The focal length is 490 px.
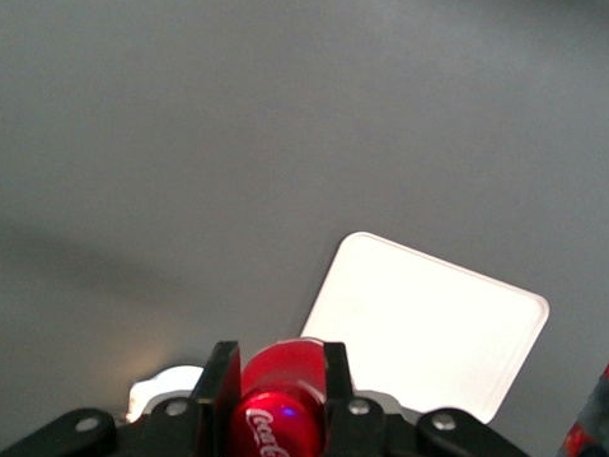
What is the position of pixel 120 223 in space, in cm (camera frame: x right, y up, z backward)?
(-27.5, 0.8, -73.1)

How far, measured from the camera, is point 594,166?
75.4 centimetres

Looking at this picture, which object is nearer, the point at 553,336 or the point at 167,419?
the point at 167,419

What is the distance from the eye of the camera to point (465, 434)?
99 mm

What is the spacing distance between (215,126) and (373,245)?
0.30 m

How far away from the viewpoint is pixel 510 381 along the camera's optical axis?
85.1 centimetres

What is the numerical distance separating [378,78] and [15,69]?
0.51 m

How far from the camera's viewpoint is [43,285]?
2.463ft

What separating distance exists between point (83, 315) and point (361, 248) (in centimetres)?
44.5

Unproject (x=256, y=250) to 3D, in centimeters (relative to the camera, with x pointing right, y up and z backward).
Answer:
(-7.4, -3.2, -75.6)

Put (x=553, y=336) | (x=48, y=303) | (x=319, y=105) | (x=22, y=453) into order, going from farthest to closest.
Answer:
(x=553, y=336) → (x=48, y=303) → (x=319, y=105) → (x=22, y=453)

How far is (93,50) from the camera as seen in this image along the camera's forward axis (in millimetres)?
660

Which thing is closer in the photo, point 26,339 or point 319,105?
point 319,105

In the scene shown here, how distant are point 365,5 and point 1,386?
813mm

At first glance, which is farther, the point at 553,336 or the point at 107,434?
the point at 553,336

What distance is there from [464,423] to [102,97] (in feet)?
2.28

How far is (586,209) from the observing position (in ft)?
2.54

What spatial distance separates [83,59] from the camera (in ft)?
2.17

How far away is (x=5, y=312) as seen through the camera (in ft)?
2.49

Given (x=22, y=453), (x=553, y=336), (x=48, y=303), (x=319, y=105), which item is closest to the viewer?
(x=22, y=453)

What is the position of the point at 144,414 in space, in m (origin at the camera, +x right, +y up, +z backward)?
(-0.035, -0.041, -0.110)

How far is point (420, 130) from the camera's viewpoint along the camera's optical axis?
0.72 meters

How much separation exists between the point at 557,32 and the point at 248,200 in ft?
1.69
